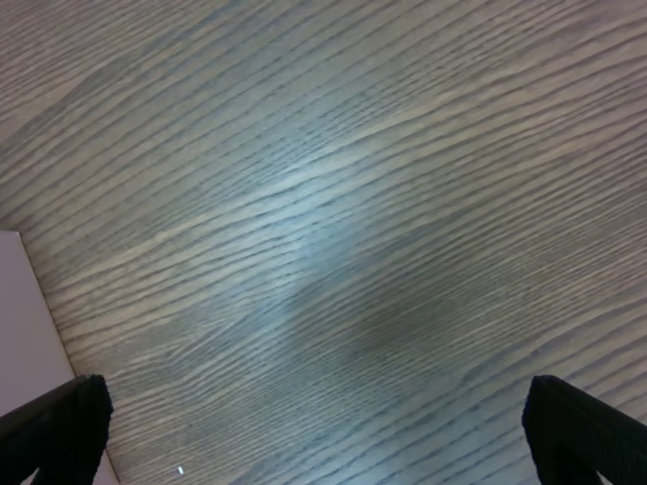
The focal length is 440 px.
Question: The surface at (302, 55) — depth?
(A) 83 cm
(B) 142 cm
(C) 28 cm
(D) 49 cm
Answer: C

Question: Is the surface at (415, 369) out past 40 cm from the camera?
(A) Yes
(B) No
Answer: B

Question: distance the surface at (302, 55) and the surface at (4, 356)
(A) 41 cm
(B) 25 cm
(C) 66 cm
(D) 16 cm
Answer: B

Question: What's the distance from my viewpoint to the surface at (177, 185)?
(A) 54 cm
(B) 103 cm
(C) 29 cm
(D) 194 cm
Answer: C

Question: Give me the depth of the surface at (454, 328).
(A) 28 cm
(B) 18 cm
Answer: A

